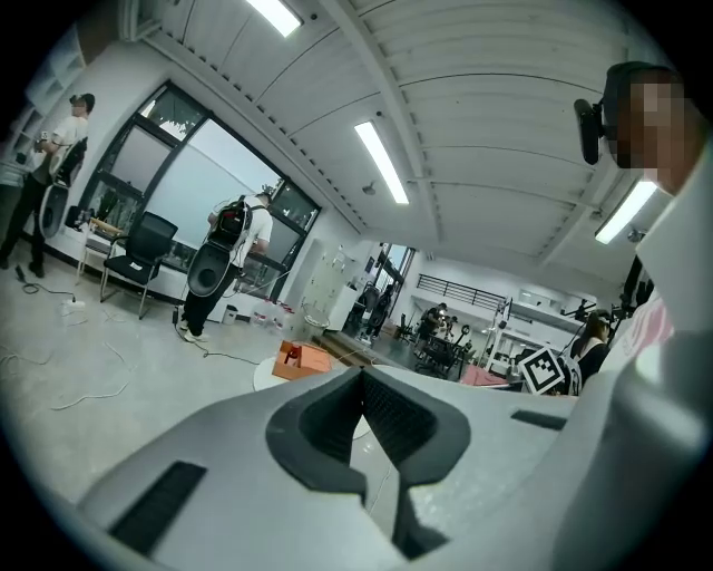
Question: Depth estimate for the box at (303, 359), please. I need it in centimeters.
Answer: ~65.1 centimeters.

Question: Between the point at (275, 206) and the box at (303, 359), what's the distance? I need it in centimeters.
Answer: ~302.3 centimeters.

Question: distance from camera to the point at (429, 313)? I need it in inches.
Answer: ~189.8 inches.

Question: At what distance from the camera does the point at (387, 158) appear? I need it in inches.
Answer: ~60.9 inches.

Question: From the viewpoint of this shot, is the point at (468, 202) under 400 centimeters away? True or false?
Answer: True.

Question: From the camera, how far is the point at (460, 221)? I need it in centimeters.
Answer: ~250.3 centimeters.

